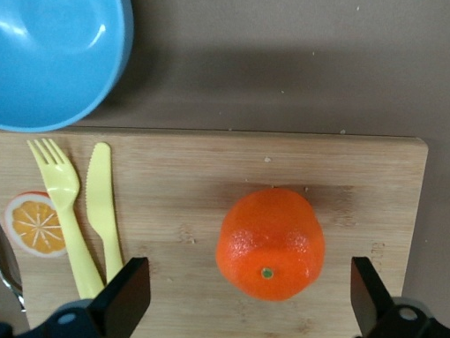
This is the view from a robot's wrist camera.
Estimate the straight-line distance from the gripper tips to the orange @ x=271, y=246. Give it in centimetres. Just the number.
4.0
